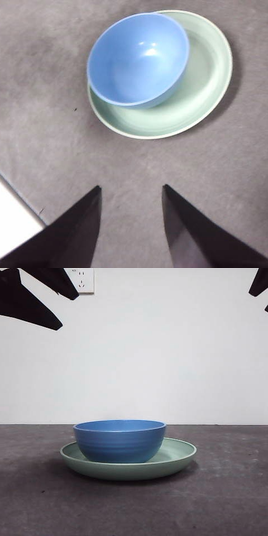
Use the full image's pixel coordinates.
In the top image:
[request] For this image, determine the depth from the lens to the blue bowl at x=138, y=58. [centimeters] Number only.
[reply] 38
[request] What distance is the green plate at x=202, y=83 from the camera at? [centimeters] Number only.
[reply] 34
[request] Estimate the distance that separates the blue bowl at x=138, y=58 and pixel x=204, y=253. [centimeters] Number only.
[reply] 34
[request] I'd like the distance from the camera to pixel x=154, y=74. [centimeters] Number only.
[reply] 36
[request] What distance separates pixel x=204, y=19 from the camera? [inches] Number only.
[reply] 14
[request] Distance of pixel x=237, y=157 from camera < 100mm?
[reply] No
